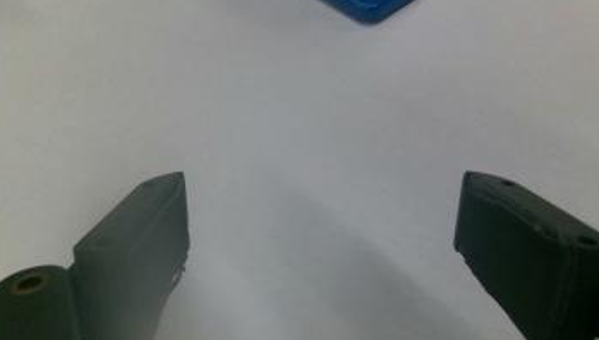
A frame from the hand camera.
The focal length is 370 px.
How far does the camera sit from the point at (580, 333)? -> roughly 2.7 inches
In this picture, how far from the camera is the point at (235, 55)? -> roughly 8.2 inches
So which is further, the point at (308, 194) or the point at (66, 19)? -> the point at (66, 19)
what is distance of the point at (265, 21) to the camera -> roughly 8.7 inches
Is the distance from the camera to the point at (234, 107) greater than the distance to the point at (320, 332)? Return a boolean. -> true
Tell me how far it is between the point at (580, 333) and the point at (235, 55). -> roughly 7.4 inches
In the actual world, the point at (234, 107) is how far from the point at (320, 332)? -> roughly 4.4 inches
